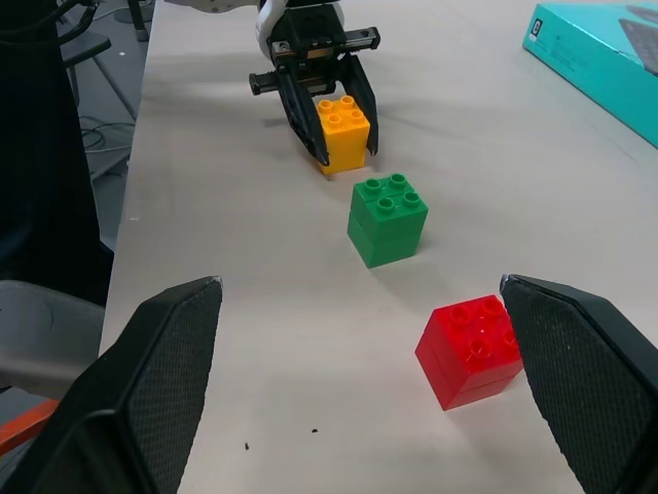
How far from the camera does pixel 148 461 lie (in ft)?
0.20

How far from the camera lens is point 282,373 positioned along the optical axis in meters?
0.18

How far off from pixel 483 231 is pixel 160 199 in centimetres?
20.2

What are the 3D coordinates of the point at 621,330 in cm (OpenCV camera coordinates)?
(5.0, 1.4, 6.8)

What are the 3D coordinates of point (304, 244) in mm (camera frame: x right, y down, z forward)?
(-12, -1, 235)

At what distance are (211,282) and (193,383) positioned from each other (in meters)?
0.02

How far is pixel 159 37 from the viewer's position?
42.1 centimetres

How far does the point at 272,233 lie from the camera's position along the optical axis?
23.9 centimetres

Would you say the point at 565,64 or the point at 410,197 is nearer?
the point at 410,197

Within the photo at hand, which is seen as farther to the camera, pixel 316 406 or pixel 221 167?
pixel 221 167

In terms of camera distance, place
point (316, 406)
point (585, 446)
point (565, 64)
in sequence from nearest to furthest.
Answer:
point (585, 446) < point (316, 406) < point (565, 64)

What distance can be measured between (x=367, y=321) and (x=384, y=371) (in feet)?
0.09

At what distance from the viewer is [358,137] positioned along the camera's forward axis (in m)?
0.26

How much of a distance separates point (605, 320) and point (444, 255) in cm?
16.8

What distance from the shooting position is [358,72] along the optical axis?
28.1cm

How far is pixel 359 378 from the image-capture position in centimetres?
18.3

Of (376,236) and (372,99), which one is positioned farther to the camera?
(372,99)

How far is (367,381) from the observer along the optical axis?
0.18 meters

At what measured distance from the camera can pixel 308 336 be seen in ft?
0.64

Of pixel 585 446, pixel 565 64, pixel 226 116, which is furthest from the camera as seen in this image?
pixel 565 64

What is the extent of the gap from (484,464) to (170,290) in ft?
0.47

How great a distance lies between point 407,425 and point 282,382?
0.06 meters

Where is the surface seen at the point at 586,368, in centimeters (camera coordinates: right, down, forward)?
(4.5, 2.1, 7.0)
